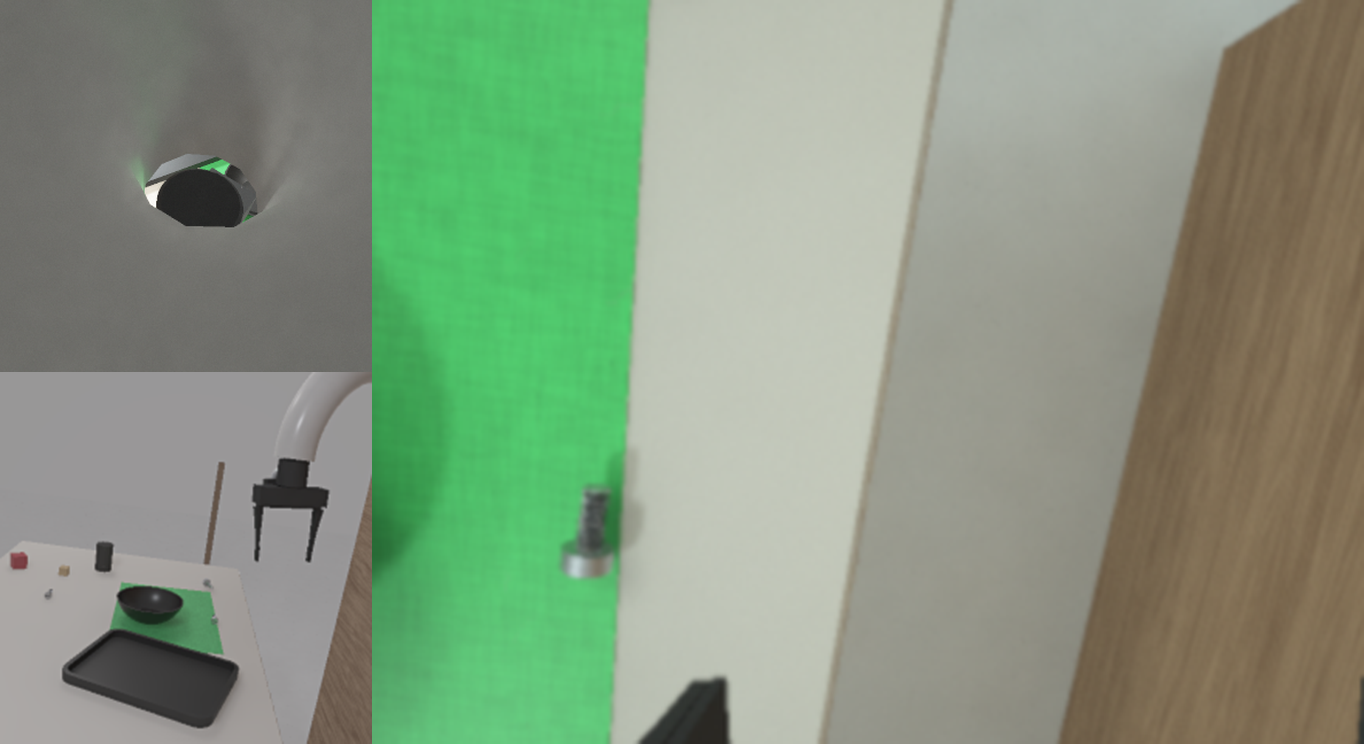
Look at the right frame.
Query: The bolt located at 589,539 is how far from the camera in mm?
Result: Approx. 267 mm.
Query: distance the spot at pixel 721,629 and the bolt located at 589,539
Answer in mm.
Result: Approx. 52 mm.
Query: how far away is the spot at pixel 372,258 from the camera in this shot
Answer in mm.
Result: Approx. 269 mm.
